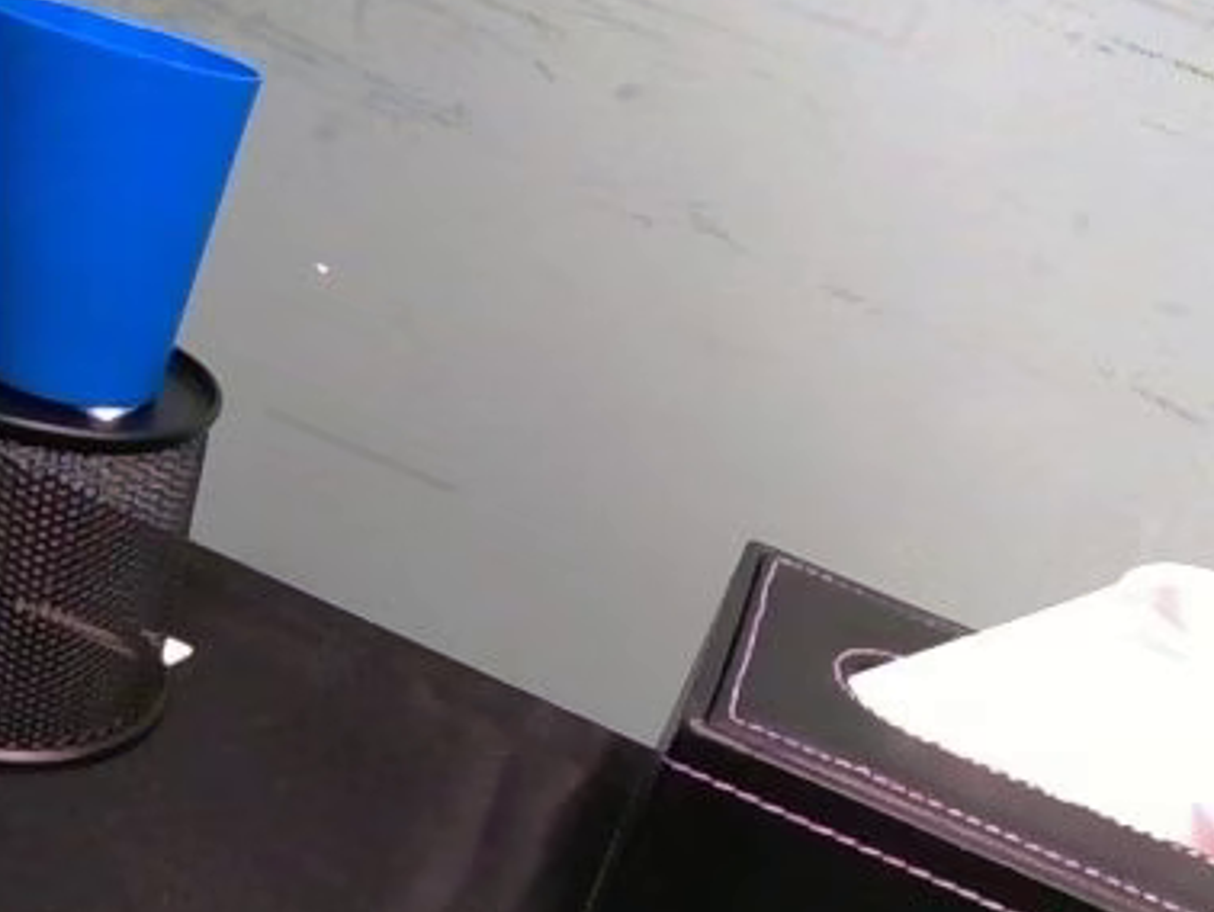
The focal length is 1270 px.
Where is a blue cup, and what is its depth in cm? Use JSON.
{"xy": [110, 120], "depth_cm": 26.3}
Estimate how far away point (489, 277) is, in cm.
66.8
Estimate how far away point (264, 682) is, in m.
0.404
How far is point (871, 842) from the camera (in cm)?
26.0
